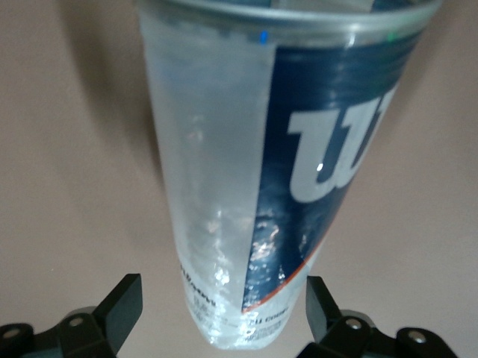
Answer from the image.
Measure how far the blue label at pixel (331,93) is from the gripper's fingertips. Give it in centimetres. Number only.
13.0
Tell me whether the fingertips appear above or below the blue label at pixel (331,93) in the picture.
below
